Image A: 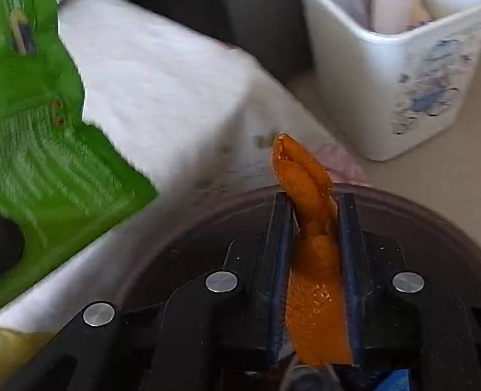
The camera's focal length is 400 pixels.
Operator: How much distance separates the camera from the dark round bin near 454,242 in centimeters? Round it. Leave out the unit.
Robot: 22
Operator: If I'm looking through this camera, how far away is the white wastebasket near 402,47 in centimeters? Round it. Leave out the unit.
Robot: 36
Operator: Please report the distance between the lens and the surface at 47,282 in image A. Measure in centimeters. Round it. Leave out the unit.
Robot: 24
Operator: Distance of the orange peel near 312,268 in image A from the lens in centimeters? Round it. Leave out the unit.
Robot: 12
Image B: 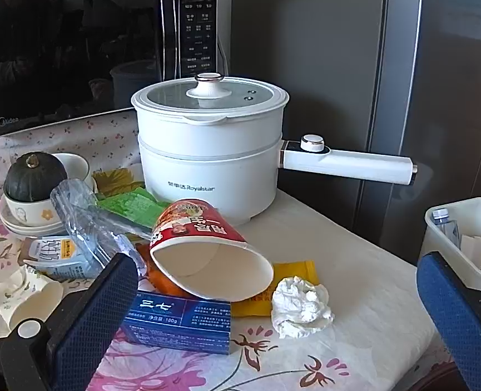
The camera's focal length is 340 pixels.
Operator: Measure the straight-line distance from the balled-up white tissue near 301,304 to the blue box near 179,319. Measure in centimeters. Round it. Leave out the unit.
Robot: 12
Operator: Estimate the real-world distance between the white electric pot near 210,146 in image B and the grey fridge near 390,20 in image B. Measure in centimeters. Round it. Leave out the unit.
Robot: 34
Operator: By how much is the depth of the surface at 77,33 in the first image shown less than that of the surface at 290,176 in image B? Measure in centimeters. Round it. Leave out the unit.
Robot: 43
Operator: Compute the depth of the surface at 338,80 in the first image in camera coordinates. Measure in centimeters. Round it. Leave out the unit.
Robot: 52
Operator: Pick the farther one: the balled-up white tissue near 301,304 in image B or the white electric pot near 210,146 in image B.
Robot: white electric pot
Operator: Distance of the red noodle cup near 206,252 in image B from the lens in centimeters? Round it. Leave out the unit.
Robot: 41
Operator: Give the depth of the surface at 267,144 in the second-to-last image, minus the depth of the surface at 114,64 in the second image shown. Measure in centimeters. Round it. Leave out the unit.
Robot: -24
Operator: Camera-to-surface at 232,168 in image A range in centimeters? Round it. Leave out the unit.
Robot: 31
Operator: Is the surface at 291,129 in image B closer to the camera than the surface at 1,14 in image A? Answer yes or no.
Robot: no
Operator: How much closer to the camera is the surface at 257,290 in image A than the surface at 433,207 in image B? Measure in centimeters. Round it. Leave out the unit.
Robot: 53
